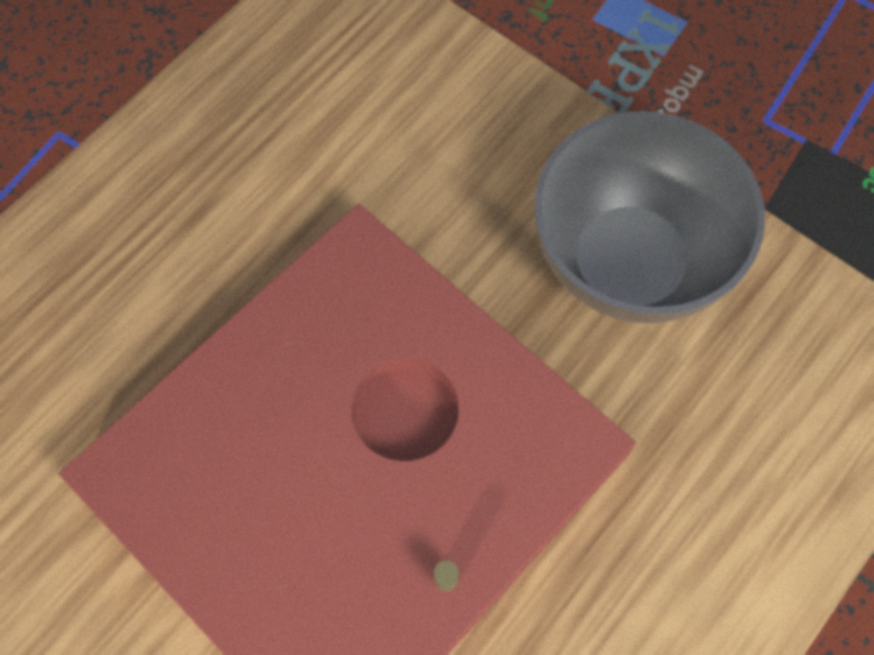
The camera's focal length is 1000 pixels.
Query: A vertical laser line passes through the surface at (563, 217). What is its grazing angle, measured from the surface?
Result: 32°
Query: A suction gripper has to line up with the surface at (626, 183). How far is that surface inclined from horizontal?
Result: 55°
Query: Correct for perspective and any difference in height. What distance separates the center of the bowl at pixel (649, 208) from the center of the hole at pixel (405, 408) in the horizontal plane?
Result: 5 in
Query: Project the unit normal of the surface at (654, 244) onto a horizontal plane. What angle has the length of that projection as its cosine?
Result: 90°
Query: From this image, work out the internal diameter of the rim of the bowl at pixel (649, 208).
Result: 3 in
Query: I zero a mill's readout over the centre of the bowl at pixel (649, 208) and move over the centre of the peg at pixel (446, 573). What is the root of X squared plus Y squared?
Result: 6 in
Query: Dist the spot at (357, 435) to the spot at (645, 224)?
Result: 6 in
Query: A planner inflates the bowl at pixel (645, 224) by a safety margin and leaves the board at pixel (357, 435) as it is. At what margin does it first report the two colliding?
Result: 1 in
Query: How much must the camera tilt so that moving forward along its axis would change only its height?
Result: 22°
